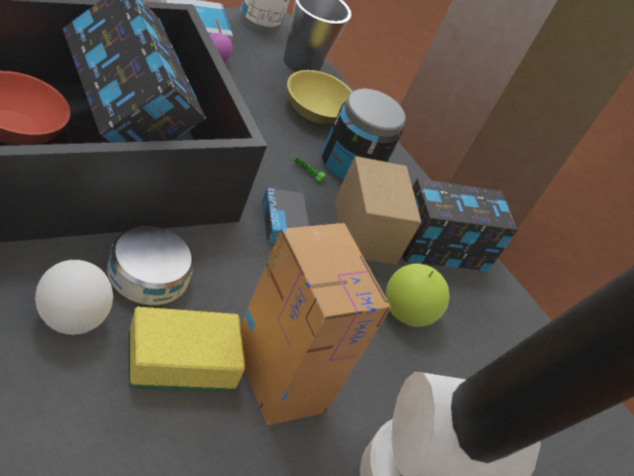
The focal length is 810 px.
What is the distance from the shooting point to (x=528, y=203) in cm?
250.0

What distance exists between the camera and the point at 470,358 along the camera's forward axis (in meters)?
0.92

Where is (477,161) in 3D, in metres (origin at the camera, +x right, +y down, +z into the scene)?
(0.415, -0.198, 2.092)

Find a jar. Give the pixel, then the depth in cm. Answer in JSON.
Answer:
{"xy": [363, 131], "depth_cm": 100.8}

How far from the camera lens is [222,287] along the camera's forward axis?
0.88 metres

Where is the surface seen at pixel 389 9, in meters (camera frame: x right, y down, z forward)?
(0.305, -0.958, 3.405)

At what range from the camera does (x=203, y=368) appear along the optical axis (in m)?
0.75

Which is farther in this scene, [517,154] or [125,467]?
[517,154]

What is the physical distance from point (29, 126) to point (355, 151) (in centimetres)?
38.9

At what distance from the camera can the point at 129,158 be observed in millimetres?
803

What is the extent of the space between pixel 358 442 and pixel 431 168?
4.644 feet

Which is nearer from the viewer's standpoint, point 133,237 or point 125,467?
point 125,467

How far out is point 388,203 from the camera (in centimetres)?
93.8

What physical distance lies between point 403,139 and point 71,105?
4.338 ft

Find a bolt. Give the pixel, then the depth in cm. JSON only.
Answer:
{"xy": [310, 170], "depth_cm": 104.5}

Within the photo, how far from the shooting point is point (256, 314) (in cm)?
77.5

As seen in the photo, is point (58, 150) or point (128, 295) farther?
point (128, 295)

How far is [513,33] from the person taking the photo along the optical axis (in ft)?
6.02

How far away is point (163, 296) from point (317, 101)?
0.45 meters
